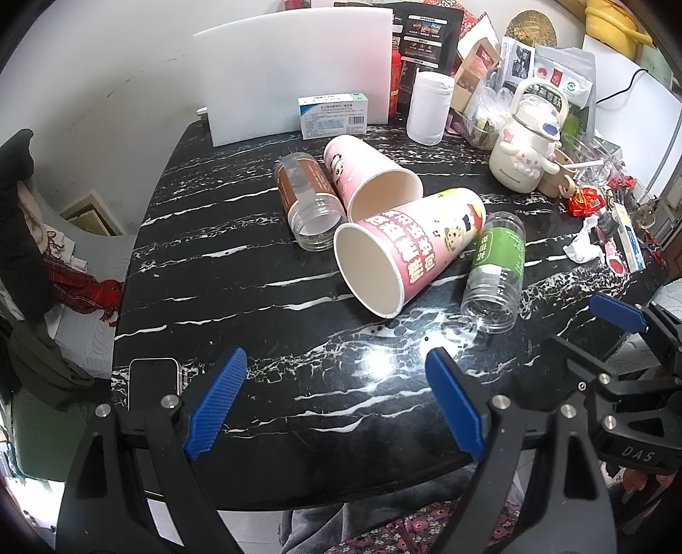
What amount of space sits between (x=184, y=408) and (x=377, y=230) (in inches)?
6.70

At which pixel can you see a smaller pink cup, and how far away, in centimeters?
(367, 179), 23.5 centimeters

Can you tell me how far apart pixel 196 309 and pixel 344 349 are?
16.4cm

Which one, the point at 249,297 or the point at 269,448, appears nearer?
the point at 269,448

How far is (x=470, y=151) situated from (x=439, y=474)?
0.518 m

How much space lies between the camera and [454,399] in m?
0.083

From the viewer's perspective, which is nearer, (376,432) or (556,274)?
(376,432)

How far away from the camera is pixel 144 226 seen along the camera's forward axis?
1.080ft

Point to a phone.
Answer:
[154, 382]

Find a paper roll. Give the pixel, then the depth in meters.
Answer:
(429, 107), 0.365 meters

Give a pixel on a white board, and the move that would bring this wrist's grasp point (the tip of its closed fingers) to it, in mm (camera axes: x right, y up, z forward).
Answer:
(294, 68), offset (-73, 395, 224)

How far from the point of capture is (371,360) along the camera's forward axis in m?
0.225

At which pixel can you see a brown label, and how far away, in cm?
(316, 176), 27.5 cm

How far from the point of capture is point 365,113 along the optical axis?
1.328 ft

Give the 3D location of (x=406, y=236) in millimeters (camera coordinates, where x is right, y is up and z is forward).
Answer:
(55, 29, 197)

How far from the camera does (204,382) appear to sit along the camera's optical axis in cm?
8.3

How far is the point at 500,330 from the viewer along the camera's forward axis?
0.229 meters

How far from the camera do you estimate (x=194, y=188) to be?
36.9 centimetres

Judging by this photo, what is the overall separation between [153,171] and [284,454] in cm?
82.4

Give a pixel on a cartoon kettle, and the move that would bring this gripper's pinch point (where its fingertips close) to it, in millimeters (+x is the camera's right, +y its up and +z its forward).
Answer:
(527, 141), offset (279, 228, 141)

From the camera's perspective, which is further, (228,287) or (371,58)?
(371,58)

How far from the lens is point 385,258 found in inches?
7.36

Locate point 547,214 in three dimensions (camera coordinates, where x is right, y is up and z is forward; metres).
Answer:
(0.365, 0.102, 0.334)
